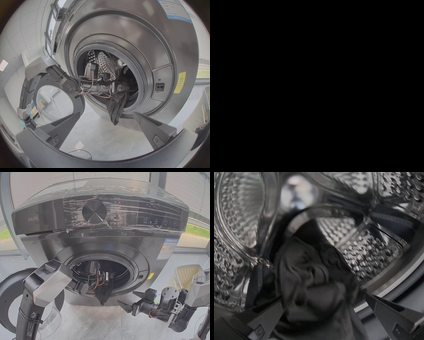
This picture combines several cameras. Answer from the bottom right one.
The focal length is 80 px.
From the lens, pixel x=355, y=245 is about 28cm away.
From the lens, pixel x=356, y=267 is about 26cm away.
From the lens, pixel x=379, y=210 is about 17cm away.
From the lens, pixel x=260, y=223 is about 15cm away.
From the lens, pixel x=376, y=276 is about 20cm away.
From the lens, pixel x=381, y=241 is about 20cm away.
